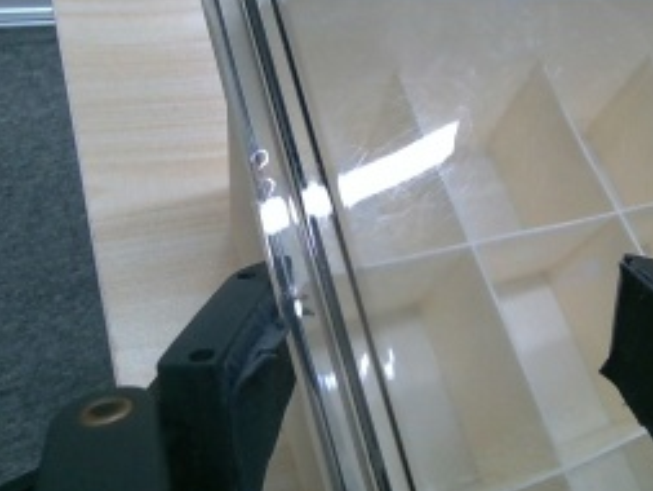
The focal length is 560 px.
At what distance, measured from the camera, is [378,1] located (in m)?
0.153

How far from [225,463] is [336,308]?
2.7 centimetres

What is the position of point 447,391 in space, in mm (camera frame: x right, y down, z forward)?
(40, 48, 181)

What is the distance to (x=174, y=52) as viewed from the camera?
0.741 ft

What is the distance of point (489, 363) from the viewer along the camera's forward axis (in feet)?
0.509

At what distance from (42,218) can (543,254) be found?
0.832 metres

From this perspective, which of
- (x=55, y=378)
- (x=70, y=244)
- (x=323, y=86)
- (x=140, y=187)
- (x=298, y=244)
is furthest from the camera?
(x=70, y=244)

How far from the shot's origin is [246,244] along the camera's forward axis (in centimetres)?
18.3

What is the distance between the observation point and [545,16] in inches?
6.91

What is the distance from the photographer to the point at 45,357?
2.587ft

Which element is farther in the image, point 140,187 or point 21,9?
point 21,9

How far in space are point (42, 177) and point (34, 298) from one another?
0.626 ft

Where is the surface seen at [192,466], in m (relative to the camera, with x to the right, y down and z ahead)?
(-0.016, 0.028, 0.072)

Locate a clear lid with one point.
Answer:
(424, 161)

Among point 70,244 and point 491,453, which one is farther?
point 70,244

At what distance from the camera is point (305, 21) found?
152mm

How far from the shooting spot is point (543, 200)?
0.202 meters

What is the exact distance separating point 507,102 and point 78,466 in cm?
19.2
